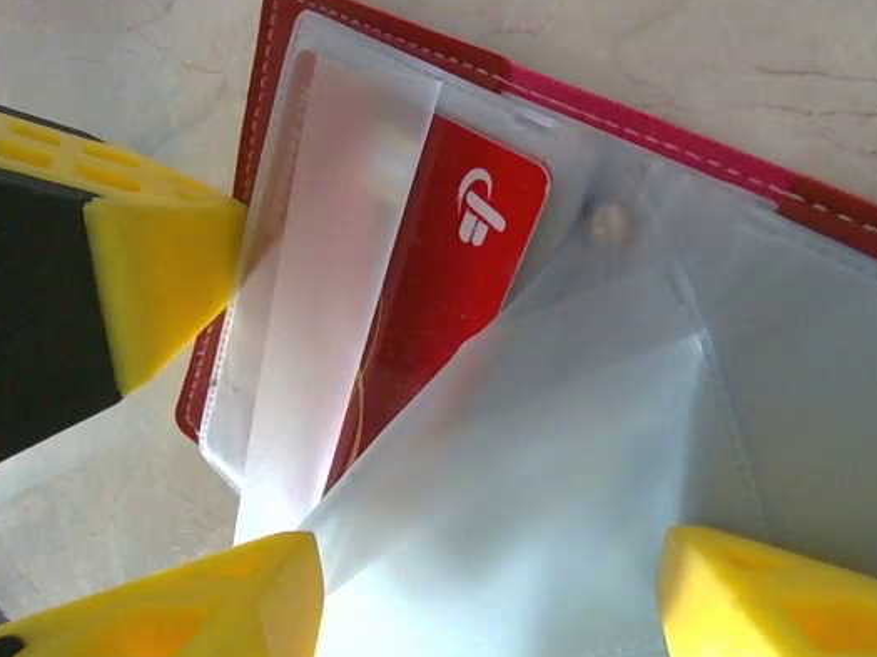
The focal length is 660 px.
how much further forward from the fingertips to the red card at pixel 455,264
A: 0.03 m
B: 0.02 m
-> A
In the wrist view, how should the gripper be shifted to sit in line with the red card at pixel 455,264?
A: left by 0.01 m, down by 0.03 m
B: left by 0.01 m, up by 0.03 m
-> B
